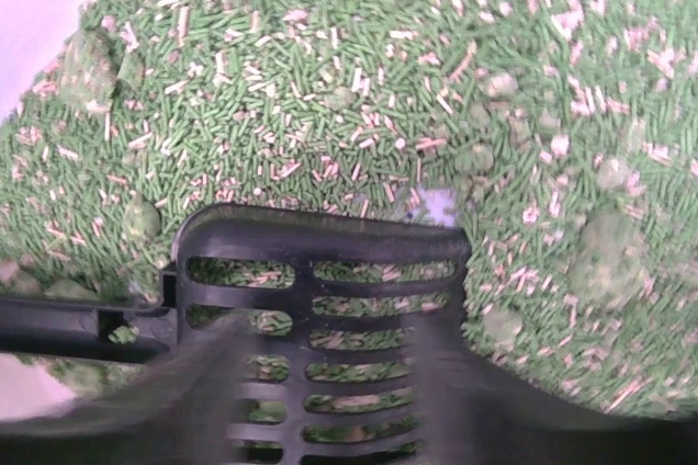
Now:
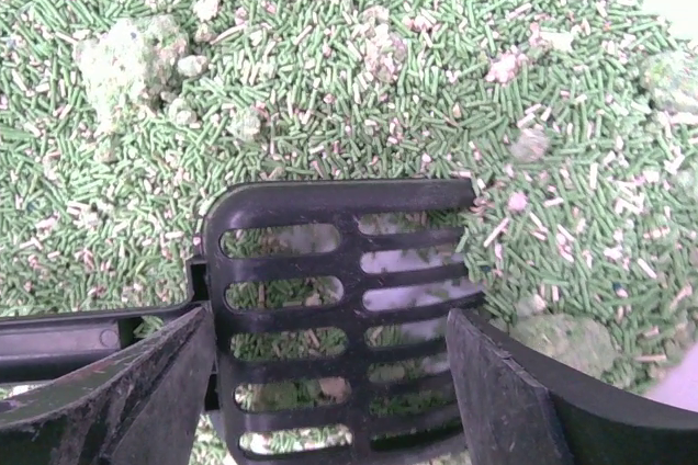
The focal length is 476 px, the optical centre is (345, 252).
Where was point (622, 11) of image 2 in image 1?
out of view
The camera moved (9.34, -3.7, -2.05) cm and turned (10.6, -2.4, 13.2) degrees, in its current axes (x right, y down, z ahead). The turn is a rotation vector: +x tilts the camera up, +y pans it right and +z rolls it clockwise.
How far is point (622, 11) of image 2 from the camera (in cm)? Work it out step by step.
In image 1: out of view, so can't triangulate
Depth: about 15.1 cm
